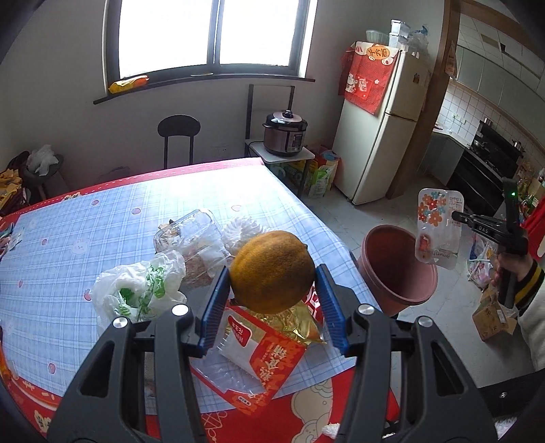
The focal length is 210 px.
Which is the more faraway one, the reddish-brown bin near (395, 266) or the gold foil wrapper near (303, 324)?

The reddish-brown bin.

What's the length of the vector from the gold foil wrapper near (303, 324) to the reddish-brown bin near (395, 266)?

52.8 centimetres.

Estimate how far the crumpled white plastic bag near (136, 290) lies from the red snack packet near (262, 361) in the physical scene.

18.1 centimetres.

Camera distance of the brownish-orange fruit near (273, 271)?

9.4 centimetres.

Which is the far one, the point at (189, 272) or the crumpled white plastic bag near (136, 290)?

The point at (189, 272).

What depth would a depth sensor at the camera report for the point at (347, 85)?

137.0 centimetres.

Can you tell how far the point at (221, 355) is from the camera?

26.8 centimetres.

